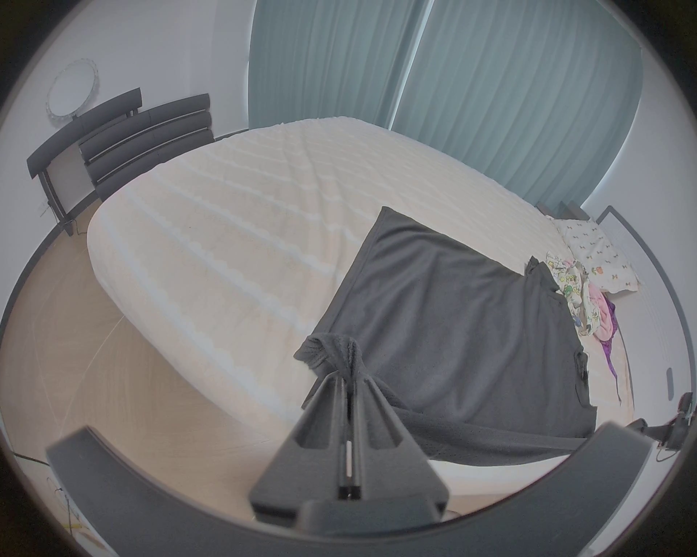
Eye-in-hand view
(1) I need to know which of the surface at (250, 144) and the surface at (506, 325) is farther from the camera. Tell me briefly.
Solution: It's the surface at (250, 144).
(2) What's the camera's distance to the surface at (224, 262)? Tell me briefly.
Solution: The camera is 21.2 cm from the surface at (224, 262).
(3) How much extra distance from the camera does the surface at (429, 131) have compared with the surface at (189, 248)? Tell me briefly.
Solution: Roughly 94.5 cm farther from the camera.
